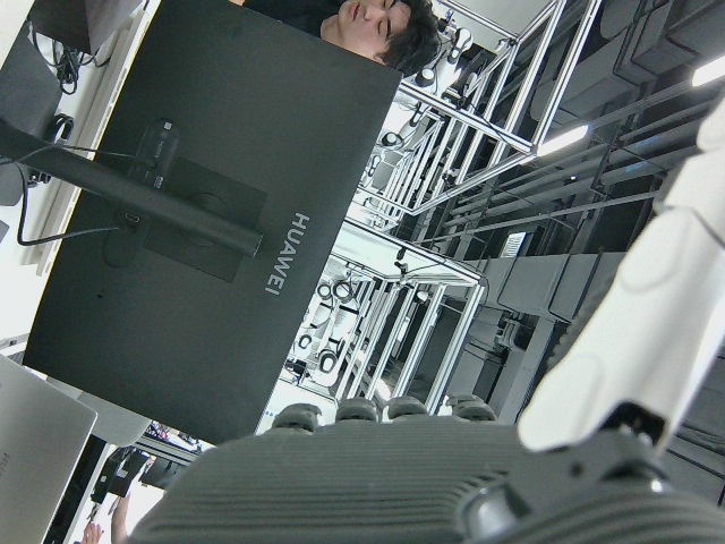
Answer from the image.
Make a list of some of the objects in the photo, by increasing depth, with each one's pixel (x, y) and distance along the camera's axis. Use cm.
1. black Huawei monitor: [266, 126]; 65.1 cm
2. silver laptop: [44, 432]; 73.4 cm

